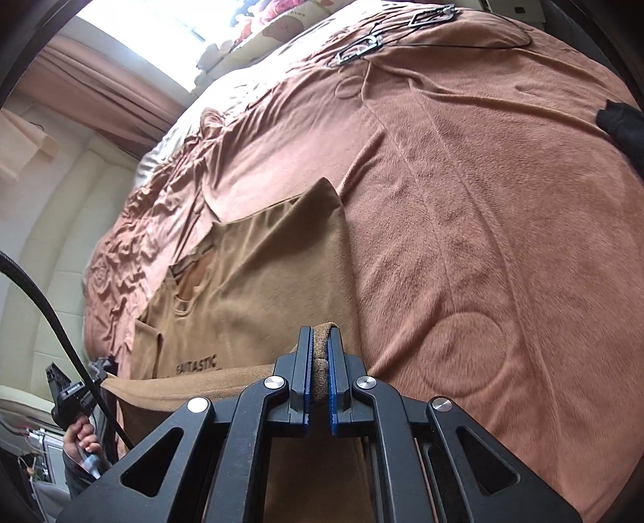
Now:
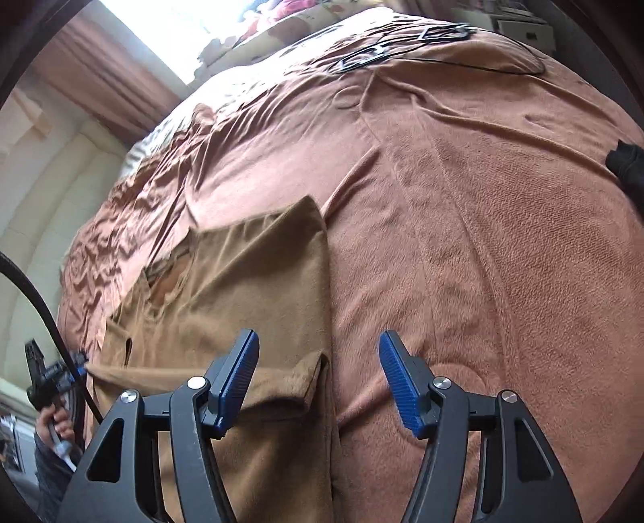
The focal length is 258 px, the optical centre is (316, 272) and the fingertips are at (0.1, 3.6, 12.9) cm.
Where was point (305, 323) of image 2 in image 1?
[332, 288]
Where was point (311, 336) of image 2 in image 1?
[338, 300]
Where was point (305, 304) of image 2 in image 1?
[330, 272]
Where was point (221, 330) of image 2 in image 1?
[252, 309]
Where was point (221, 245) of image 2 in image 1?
[245, 234]
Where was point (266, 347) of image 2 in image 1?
[297, 316]
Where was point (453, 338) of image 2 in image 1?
[466, 288]
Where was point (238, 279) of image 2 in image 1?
[265, 261]
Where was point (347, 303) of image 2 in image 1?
[368, 267]
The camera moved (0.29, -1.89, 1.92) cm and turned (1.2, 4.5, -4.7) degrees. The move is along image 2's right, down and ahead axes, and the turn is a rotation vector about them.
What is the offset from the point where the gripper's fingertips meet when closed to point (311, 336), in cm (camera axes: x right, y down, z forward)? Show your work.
Same point in image 1: (338, 300)
Lens distortion: small
Corrected for the turn = (338, 300) rotated by (-1.2, -4.5, 4.7) degrees = (315, 306)
Disparity in y = 306 − 336 = -30 px
Pixels from centre = 306 − 272 = 34 px
Depth = (focal length × move down − pixels from centre × move ahead) ÷ disparity = (258 × (-1.89) − 34 × 1.92) ÷ (-30) = (-487.62 − 65.28) ÷ (-30) = -552.9 ÷ (-30) = 18.4 cm
Right of the camera = (x − centre x) × depth ÷ focal length = (311 − 316) × 18.4 ÷ 258 = -0.4 cm
Down from the camera = (y − centre y) × depth ÷ focal length = (336 − 272) × 18.4 ÷ 258 = 4.6 cm
Offset = (right, down, depth) − fingertips = (-0.4, 4.6, 18.4) − (0.1, 3.6, 12.9) = (-0.5, 1.0, 5.5) cm
Would the fingertips close on that exact spot? no
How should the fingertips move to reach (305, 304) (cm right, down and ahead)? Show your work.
Same point in image 1: (330, 272)
Lens distortion: small
Corrected for the turn = (330, 272) rotated by (-1.2, -4.5, 4.7) degrees = (309, 278)
Disparity in y = 278 − 304 = -26 px
Pixels from centre = 278 − 272 = 6 px
Depth = (focal length × move down − pixels from centre × move ahead) ÷ disparity = (258 × (-1.89) − 6 × 1.92) ÷ (-26) = (-487.62 − 11.52) ÷ (-26) = -499.14 ÷ (-26) = 19.2 cm
Right of the camera = (x − centre x) × depth ÷ focal length = (305 − 316) × 19.2 ÷ 258 = -0.8 cm
Down from the camera = (y − centre y) × depth ÷ focal length = (304 − 272) × 19.2 ÷ 258 = 2.4 cm
Offset = (right, down, depth) − fingertips = (-0.8, 2.4, 19.2) − (0.1, 3.6, 12.9) = (-0.9, -1.2, 6.3) cm
Would the fingertips close on that exact spot? no
